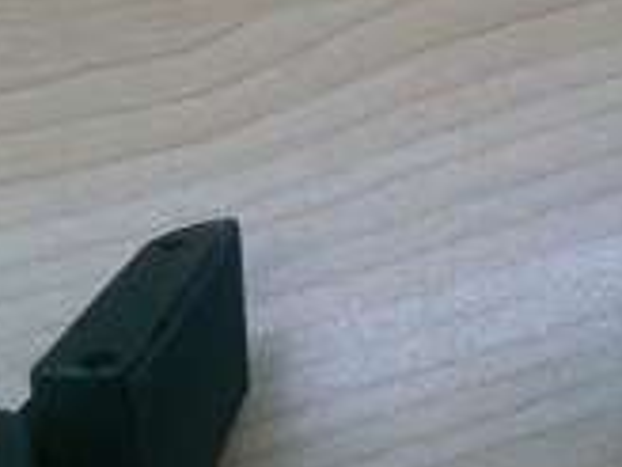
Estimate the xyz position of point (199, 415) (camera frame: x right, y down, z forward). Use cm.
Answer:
(-1.0, 1.7, 8.1)

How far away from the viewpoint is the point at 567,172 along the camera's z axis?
0.122 metres

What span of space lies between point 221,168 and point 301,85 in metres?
0.019

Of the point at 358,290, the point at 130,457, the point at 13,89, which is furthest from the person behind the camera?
the point at 13,89

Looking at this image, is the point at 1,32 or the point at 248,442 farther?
the point at 1,32

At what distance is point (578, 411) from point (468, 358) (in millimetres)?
16

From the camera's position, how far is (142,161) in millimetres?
129

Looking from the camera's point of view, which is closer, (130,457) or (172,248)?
(130,457)

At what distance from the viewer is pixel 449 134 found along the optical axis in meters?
0.127

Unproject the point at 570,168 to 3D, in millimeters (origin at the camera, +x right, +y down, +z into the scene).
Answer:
(40, -10, 122)

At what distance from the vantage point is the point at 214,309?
0.085 meters

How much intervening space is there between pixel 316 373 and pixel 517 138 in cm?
4.8

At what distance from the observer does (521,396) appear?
4.18 inches

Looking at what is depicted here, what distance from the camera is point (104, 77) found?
0.451 ft

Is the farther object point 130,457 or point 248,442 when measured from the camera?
point 248,442

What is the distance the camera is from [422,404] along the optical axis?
107 millimetres

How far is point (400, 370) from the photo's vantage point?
11.0 centimetres

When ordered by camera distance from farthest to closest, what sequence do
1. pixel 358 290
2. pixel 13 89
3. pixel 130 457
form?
pixel 13 89, pixel 358 290, pixel 130 457

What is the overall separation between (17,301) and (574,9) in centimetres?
9.9

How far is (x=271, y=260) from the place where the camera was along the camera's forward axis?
0.391 feet

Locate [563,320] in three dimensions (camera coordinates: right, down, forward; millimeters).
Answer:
(35, 12, 111)

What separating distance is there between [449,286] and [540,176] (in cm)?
2.3

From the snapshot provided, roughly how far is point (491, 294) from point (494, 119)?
0.099 ft
